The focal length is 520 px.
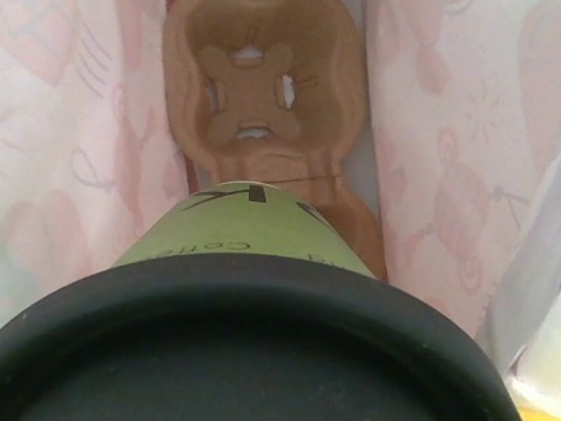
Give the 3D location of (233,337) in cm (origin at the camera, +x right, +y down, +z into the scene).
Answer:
(-0.6, 1.5, 6.1)

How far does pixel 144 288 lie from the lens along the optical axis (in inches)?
2.40

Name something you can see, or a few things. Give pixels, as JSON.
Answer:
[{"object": "coffee cup", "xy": [236, 254]}, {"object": "brown carrier", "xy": [256, 90]}]

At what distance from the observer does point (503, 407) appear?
66mm

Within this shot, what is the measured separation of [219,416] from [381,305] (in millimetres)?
23

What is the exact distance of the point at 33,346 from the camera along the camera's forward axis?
6.1cm

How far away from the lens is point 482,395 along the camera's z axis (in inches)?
2.57

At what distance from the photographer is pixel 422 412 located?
0.209 ft

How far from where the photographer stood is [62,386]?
0.201 ft

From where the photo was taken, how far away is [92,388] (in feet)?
0.192

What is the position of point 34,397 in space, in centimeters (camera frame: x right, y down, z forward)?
(-3.2, 2.4, 6.3)

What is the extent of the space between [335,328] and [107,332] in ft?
0.093

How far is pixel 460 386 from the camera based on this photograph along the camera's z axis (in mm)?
65
